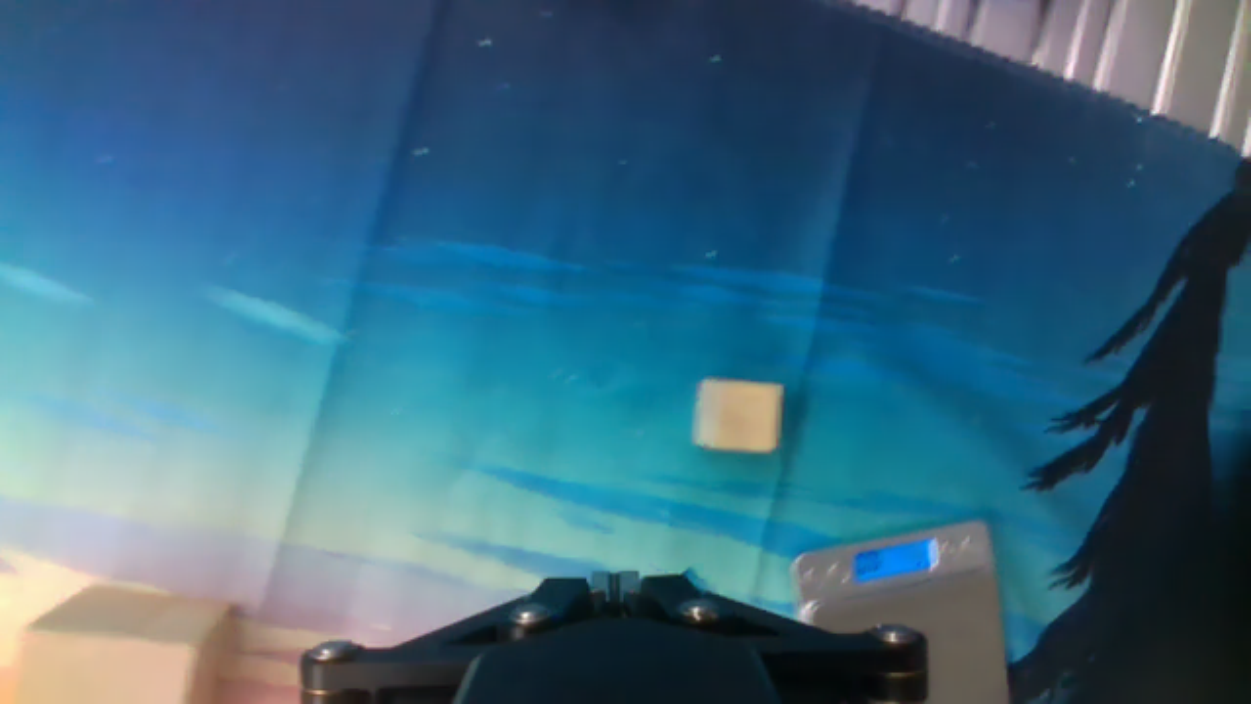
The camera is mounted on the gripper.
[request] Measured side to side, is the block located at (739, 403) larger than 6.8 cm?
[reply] No.
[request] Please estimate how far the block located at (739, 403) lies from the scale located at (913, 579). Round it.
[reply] Around 13 cm.
